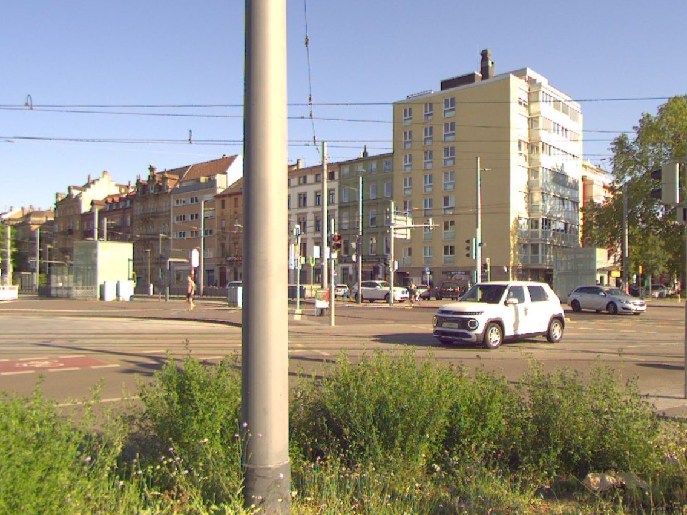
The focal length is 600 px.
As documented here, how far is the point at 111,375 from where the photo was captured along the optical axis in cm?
924

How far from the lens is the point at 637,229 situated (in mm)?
58872

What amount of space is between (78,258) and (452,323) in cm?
3768

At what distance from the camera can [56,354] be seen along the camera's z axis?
1178 cm

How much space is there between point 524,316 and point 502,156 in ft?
169

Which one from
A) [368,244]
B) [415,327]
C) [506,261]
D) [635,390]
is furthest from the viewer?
[368,244]

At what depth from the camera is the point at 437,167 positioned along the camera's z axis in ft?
226

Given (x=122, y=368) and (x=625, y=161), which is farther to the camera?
(x=625, y=161)

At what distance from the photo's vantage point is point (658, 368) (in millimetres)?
10352

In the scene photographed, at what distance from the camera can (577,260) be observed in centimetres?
4642

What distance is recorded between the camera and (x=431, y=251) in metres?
69.0

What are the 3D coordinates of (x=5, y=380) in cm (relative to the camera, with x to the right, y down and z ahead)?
(-490, 172, 869)

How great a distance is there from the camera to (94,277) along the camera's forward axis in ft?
142

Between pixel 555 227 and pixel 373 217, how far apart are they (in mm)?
21797

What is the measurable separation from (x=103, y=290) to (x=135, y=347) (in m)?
32.6

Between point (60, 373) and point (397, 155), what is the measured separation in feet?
215

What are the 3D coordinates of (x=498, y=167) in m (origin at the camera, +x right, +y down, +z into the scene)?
(16.56, -9.18, 63.62)

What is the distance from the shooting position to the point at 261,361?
10895 millimetres

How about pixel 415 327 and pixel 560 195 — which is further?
pixel 560 195

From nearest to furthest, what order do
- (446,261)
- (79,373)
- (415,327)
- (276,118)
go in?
(276,118) → (79,373) → (415,327) → (446,261)

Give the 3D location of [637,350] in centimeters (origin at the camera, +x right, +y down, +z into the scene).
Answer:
(627, 190, 1254)

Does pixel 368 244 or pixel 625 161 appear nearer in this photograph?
pixel 625 161

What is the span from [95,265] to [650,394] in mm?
41722
